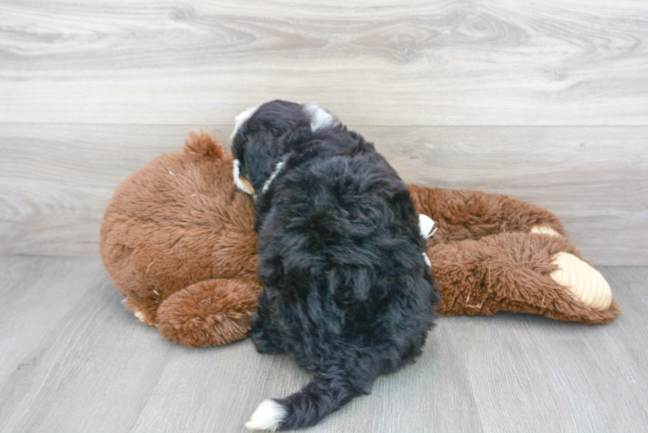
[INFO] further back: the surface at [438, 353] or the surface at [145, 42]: the surface at [145, 42]
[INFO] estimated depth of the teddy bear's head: 66.3 centimetres
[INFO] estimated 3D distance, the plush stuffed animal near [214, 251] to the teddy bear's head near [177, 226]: 4.9 centimetres
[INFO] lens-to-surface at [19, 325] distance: 68.4 centimetres
